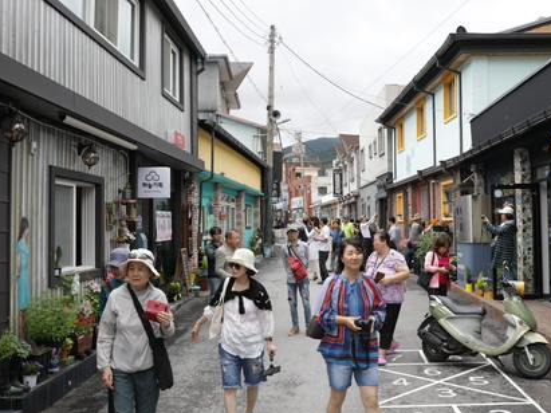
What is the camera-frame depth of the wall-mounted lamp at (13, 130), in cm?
562.9
